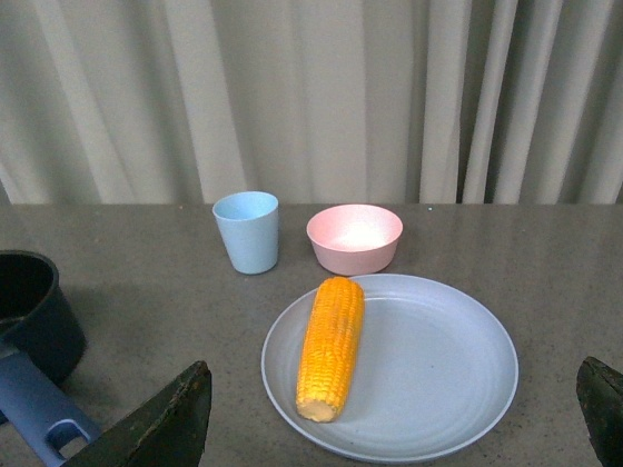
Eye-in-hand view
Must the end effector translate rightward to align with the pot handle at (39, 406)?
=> No.
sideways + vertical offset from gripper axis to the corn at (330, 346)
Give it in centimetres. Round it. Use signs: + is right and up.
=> -3, -17
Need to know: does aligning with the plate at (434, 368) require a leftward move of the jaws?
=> No.
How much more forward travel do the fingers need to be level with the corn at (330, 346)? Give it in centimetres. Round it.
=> 22
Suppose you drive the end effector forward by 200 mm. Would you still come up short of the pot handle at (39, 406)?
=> No.
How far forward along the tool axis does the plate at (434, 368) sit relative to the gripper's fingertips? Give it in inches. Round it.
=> 9
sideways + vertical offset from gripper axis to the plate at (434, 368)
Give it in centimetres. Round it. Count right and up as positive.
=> 6, -21
